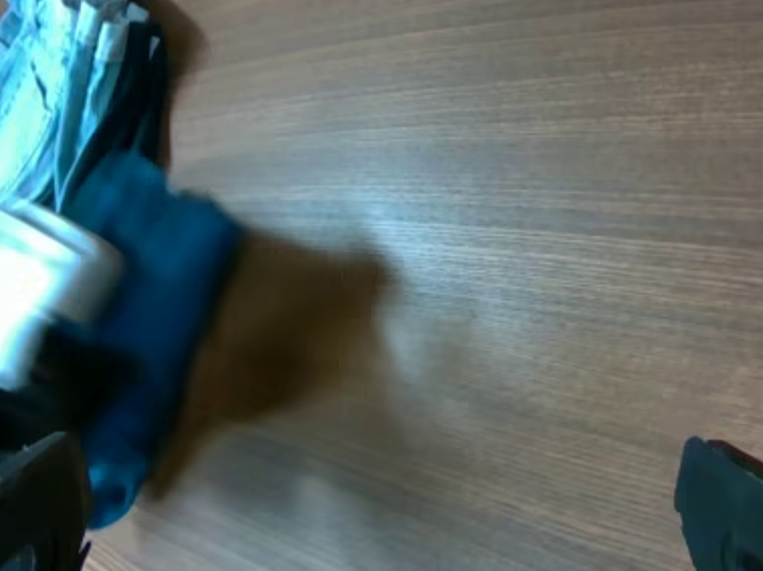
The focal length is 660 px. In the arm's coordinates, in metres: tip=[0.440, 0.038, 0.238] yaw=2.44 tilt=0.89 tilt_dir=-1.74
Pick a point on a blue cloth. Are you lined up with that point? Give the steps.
Blue cloth: at (154, 337)
Going straight down, the gripper lands at: (687, 446)
Offset right in the image ≈ -0.296 m
Offset up in the image ≈ 0.062 m
Image right, in the arm's axes = (cos(yaw), sin(yaw)) = (cos(2.44), sin(2.44)) = (-0.764, 0.645)
Image up, in the arm's axes = (-sin(yaw), cos(yaw)) = (-0.645, -0.764)
Move = offset right × image right + offset up × image up = -0.296 × (-0.764, 0.645) + 0.062 × (-0.645, -0.764) = (0.186, -0.238) m
Target = tip + move = (0.440, 0.038) + (0.186, -0.238) = (0.626, -0.200) m
Length of the move = √(0.186² + (-0.238)²) = 0.302 m
Lined up (within 0.02 m)? 0.302 ≥ 0.02, so no
